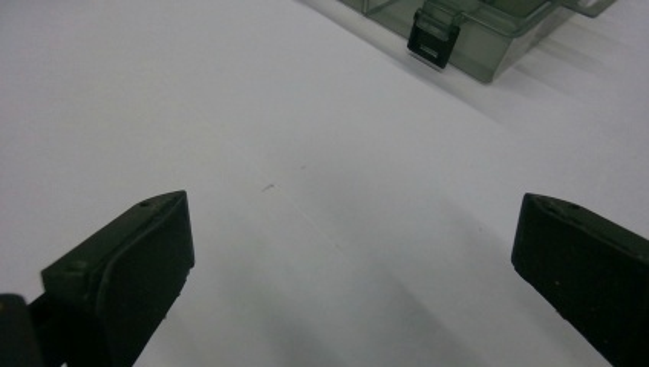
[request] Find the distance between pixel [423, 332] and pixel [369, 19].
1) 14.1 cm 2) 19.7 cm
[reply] 2
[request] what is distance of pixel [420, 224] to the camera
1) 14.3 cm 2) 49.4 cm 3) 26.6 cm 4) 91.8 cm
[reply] 1
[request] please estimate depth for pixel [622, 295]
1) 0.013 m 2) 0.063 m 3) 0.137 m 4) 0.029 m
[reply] 2
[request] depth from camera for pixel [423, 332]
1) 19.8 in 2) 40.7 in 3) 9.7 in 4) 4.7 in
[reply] 4
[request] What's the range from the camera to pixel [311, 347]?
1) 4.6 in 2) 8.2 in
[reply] 1
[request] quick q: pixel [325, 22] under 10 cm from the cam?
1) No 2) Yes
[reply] 1
